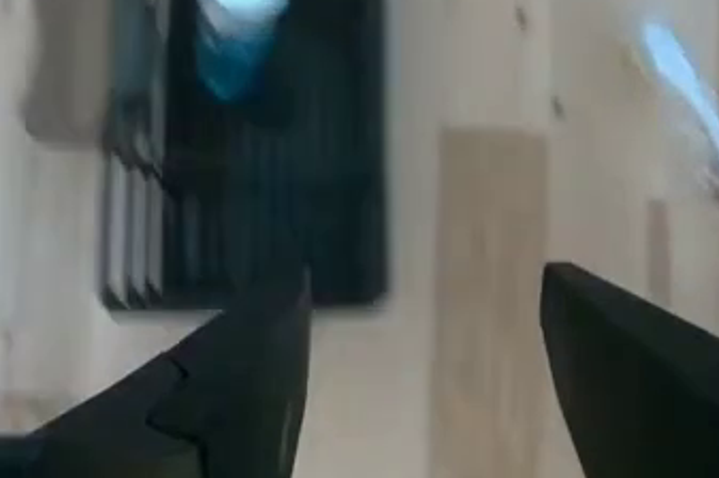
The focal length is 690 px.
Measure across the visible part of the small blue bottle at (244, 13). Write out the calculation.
True size ≈ 2.5 cm
Edge pixels: (199, 13), (280, 13)
Apparent size = 280 − 199 = 81 px
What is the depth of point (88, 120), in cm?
18.6
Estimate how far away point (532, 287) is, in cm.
28.4
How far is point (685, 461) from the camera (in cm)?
6.8
